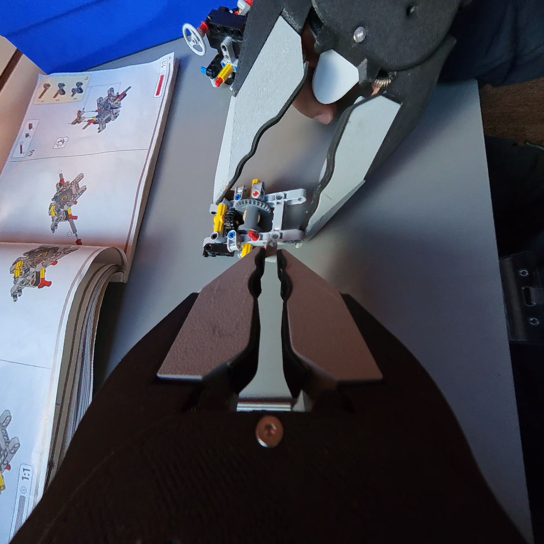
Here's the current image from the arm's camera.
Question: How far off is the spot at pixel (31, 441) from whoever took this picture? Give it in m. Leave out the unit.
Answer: 0.153

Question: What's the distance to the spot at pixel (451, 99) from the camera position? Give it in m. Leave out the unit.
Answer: 0.199

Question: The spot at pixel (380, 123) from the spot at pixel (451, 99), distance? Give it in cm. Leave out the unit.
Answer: 13.3

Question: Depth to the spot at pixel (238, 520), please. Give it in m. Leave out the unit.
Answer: 0.039

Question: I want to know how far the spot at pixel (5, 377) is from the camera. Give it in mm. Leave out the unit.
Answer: 158

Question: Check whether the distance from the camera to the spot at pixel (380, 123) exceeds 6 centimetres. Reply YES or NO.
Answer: YES

